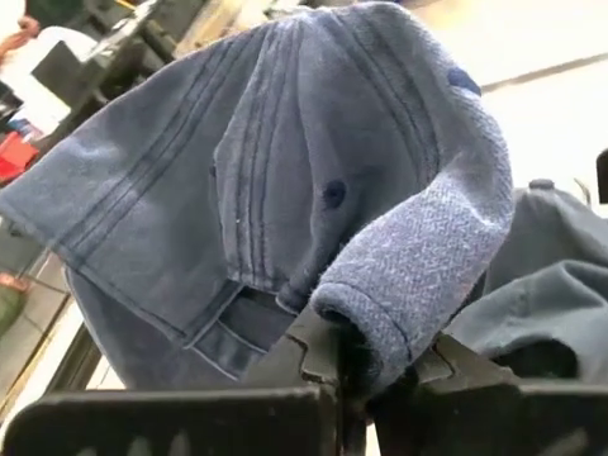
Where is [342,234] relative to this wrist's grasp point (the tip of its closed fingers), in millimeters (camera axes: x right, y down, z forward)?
(0, -16, 36)

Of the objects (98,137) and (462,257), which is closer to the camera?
(462,257)

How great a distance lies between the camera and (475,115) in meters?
0.10

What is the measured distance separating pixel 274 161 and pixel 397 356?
9.9 cm

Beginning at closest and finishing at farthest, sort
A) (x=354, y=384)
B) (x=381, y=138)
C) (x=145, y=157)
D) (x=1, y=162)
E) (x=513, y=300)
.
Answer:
(x=354, y=384), (x=381, y=138), (x=145, y=157), (x=513, y=300), (x=1, y=162)

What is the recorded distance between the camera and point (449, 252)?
7.9cm

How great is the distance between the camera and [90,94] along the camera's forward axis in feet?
7.45

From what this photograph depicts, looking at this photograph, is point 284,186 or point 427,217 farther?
point 284,186

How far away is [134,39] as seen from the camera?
8.772 feet

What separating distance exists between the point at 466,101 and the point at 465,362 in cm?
6.8

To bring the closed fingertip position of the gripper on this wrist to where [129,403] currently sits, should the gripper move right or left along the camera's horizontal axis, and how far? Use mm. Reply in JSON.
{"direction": "left", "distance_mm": 29}

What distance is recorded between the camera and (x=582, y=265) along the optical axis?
0.657ft

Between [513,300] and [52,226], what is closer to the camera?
[52,226]

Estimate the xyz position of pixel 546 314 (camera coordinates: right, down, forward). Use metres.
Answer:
(0.122, 0.044, 0.202)

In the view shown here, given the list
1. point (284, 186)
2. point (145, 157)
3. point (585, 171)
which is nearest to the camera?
point (284, 186)

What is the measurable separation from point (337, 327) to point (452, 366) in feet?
0.07

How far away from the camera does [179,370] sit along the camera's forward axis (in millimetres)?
177

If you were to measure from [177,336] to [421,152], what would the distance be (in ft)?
0.40

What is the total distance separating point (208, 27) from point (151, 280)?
4444mm

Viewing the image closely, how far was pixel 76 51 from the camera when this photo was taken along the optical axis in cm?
257.5

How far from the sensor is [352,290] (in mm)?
74

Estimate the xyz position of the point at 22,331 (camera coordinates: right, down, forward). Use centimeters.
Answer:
(-188.0, 69.0, 277.0)

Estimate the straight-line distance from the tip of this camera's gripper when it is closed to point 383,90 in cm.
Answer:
6.4

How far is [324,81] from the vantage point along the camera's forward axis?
0.14 metres

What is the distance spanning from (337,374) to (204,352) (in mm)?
121

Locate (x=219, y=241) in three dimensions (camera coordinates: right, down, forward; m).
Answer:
(-0.035, 0.006, 0.173)

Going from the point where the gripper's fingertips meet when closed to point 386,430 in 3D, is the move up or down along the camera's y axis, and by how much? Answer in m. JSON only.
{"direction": "down", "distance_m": 0.019}
